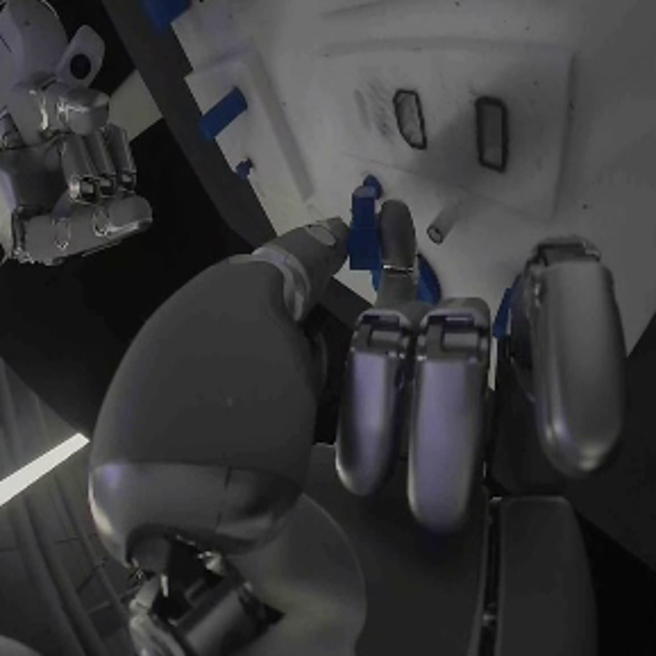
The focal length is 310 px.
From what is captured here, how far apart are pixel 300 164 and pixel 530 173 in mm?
171

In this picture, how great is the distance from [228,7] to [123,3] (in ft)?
1.058

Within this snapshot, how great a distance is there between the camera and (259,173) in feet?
0.871

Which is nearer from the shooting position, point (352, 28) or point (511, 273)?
point (352, 28)

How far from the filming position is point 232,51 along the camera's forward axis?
183 mm

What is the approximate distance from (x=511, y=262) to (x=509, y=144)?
0.056 m

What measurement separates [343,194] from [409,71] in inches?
4.47

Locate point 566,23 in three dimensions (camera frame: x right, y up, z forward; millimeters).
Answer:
(66, 63, 51)

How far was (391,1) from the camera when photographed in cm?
8.6

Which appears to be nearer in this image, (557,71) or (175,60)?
(557,71)

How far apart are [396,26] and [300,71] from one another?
0.249 feet

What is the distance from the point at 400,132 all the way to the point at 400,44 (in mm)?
32

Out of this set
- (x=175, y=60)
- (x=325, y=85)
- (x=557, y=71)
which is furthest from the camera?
(x=175, y=60)

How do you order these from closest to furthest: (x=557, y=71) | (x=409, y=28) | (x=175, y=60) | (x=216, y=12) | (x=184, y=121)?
(x=557, y=71), (x=409, y=28), (x=216, y=12), (x=175, y=60), (x=184, y=121)

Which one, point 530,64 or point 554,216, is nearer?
point 530,64

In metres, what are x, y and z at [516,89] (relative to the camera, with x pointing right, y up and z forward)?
(0.058, 0.056, 0.071)

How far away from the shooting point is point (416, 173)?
13.2cm

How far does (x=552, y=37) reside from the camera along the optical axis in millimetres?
57

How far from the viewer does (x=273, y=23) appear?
5.40 inches

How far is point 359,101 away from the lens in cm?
12.6

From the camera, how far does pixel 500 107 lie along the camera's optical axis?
0.079 m

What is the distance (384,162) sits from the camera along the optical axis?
0.470 feet

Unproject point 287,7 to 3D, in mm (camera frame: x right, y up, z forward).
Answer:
(-21, 129, 122)
